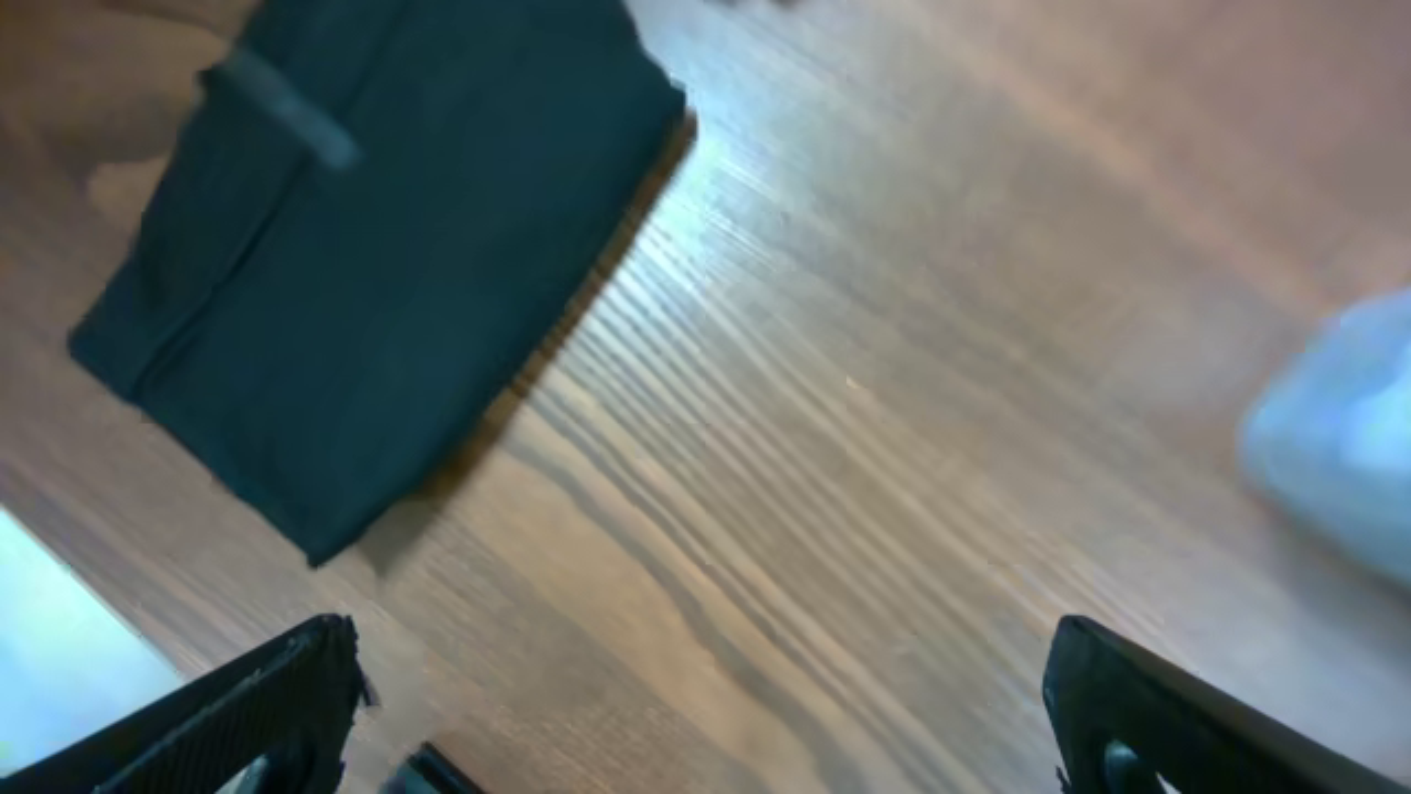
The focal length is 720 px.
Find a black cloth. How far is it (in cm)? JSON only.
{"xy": [375, 254], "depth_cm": 26.6}
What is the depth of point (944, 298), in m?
0.283
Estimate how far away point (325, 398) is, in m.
0.269
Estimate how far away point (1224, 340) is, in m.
0.269
